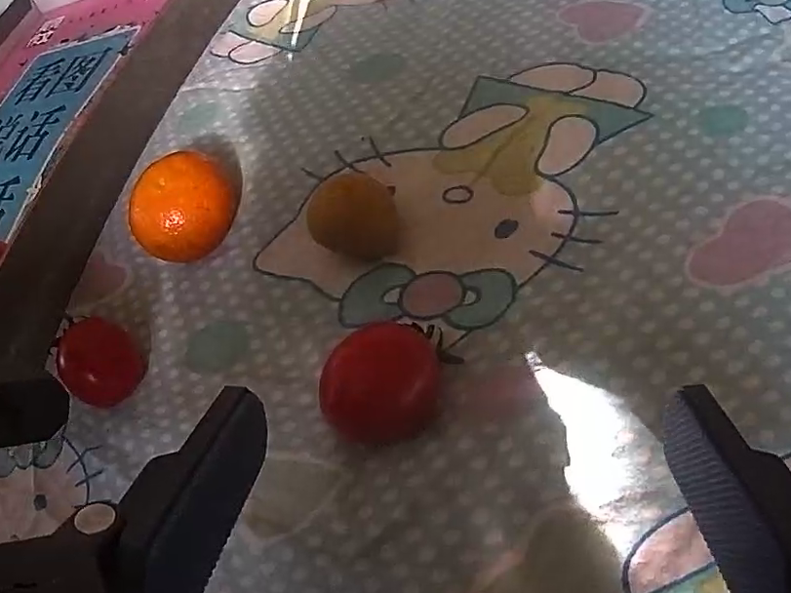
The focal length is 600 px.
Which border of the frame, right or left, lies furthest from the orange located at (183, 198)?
Right.
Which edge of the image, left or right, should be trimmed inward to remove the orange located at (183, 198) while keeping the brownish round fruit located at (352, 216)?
Left.
